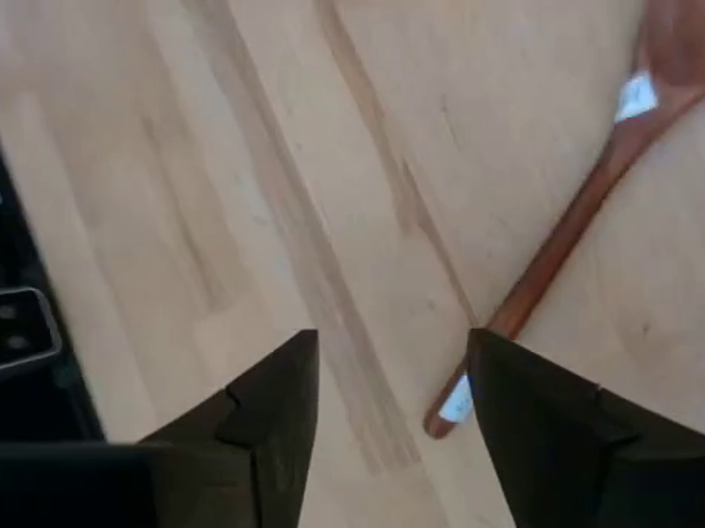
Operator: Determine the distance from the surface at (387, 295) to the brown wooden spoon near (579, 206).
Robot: around 84 mm
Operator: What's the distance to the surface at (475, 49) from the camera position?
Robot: around 191 mm
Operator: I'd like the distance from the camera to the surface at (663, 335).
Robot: around 173 mm
